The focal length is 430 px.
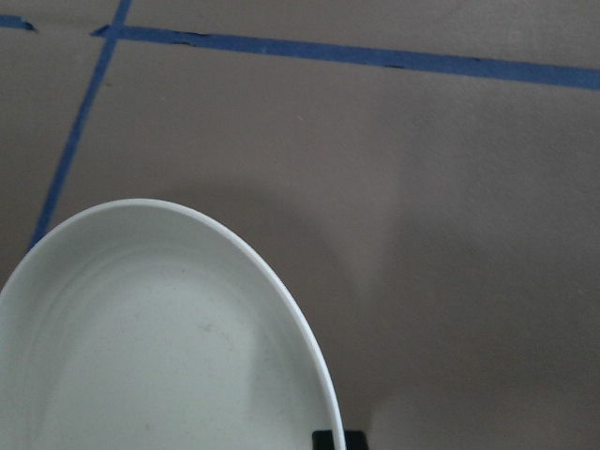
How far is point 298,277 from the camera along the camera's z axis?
21.8cm

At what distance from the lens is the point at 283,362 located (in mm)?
187

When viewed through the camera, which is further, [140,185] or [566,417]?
[140,185]

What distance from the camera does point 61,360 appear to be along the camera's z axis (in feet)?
0.73

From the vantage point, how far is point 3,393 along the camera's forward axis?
0.713 ft

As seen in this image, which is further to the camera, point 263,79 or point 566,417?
point 263,79

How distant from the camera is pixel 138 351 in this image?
212mm

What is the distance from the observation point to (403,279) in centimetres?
20.5

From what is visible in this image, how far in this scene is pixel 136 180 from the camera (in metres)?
0.26

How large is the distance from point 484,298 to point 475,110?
9.1cm

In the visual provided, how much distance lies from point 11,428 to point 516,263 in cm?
25.8

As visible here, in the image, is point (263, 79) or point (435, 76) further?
point (263, 79)

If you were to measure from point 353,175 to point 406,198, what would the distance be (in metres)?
0.03

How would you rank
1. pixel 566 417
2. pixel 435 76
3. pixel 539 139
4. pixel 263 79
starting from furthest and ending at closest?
pixel 263 79 → pixel 435 76 → pixel 539 139 → pixel 566 417

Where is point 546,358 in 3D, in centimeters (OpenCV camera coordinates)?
(10.4, 5.7, 18.3)

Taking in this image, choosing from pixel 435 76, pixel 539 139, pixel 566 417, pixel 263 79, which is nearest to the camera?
pixel 566 417

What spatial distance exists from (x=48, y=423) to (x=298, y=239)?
16.0 cm

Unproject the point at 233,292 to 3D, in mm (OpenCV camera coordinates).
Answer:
(-31, 32, 198)

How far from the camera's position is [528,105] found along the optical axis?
206mm

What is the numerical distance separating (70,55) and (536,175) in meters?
0.30

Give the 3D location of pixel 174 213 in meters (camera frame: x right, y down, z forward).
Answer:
(-0.056, -0.005, 0.194)

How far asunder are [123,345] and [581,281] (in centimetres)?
21.4

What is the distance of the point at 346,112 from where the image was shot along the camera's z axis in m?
0.23
